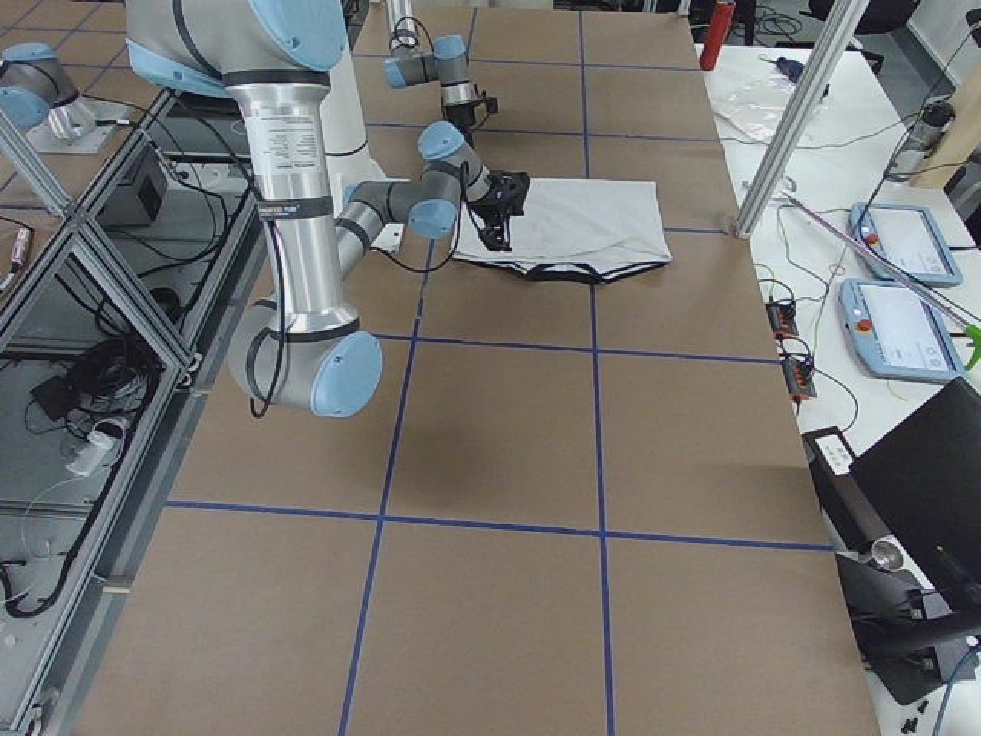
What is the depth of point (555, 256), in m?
1.391
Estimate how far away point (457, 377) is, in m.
1.194
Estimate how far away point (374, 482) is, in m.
1.062
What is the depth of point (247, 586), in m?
0.956
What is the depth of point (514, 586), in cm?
95.6
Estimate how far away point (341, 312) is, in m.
0.725
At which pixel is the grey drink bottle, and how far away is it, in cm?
(937, 117), 158.3 cm
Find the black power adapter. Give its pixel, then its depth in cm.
(55, 397), 198.1 cm
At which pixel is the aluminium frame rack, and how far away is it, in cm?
(126, 299), 179.7 cm
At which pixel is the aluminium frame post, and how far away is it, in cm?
(846, 25), 101.2 cm
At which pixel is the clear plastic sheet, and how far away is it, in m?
(757, 101), 1.973 m
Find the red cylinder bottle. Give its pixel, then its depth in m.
(719, 23), 1.991 m
